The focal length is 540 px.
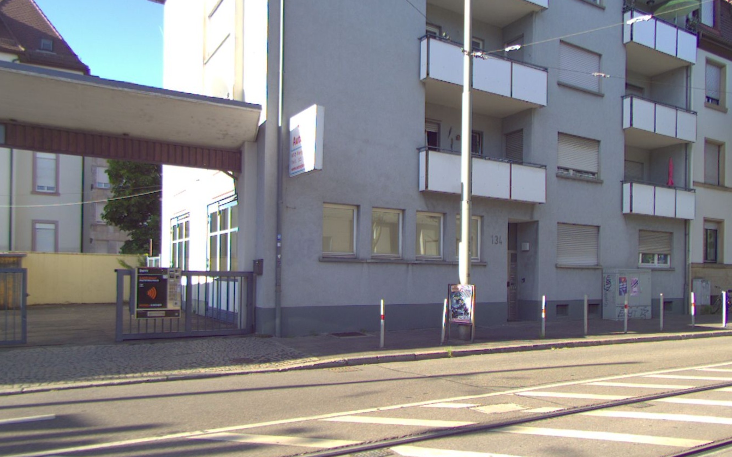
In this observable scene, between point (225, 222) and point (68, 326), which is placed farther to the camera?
point (225, 222)

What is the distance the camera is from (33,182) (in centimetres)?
3065

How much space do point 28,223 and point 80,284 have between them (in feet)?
33.0

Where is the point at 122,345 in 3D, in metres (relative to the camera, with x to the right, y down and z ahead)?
(-4.66, 2.15, 10.01)

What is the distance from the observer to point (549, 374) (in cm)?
811

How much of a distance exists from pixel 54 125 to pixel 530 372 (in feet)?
32.8

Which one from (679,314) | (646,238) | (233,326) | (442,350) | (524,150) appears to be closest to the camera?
(442,350)

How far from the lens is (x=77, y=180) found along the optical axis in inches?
1242

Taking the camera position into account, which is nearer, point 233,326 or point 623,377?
point 623,377

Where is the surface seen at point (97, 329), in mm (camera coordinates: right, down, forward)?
(-6127, 2204, 11951)

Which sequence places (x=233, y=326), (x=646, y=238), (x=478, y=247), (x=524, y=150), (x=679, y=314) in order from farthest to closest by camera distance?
(x=646, y=238) → (x=679, y=314) → (x=524, y=150) → (x=478, y=247) → (x=233, y=326)

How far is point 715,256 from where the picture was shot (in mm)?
22730

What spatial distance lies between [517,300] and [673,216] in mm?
8261

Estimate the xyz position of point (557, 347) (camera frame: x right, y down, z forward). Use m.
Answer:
(4.17, 2.50, 11.68)

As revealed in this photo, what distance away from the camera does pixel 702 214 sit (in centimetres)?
2218

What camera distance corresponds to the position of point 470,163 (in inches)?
595

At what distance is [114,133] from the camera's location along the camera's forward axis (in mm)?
11325

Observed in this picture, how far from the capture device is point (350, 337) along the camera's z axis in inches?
463

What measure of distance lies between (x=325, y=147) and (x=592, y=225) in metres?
10.4

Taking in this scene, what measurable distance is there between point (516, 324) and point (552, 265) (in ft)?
11.1

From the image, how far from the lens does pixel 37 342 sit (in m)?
9.86

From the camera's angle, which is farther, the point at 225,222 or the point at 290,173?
the point at 225,222

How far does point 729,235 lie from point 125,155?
77.8 feet
